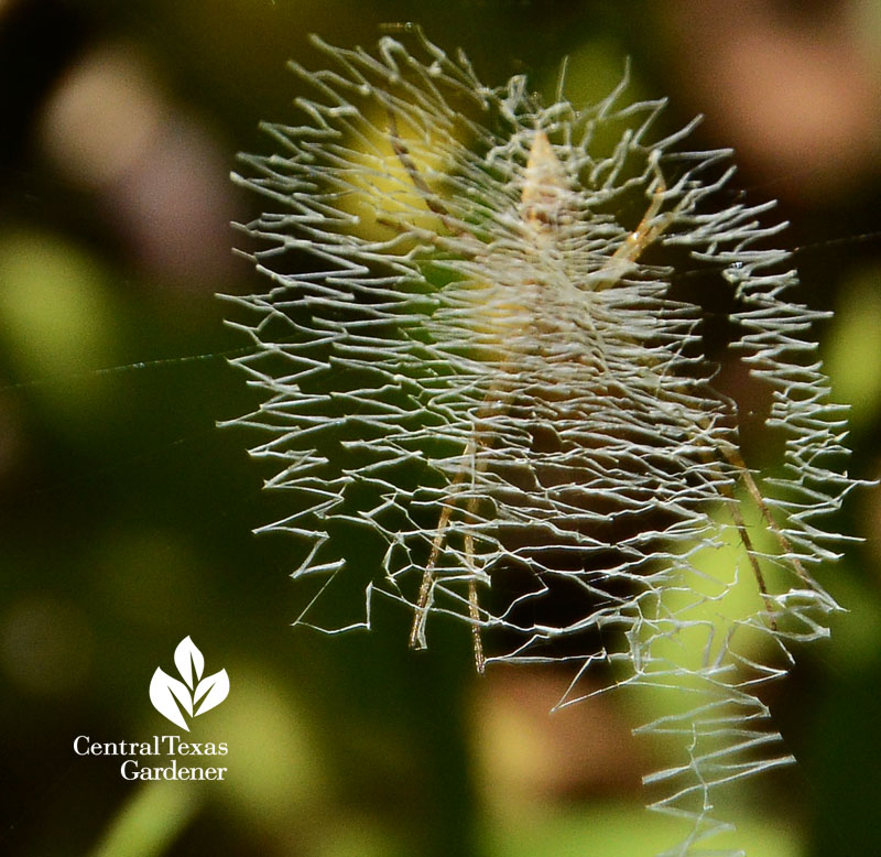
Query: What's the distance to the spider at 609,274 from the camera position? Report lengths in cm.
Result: The depth is 2.9 cm.
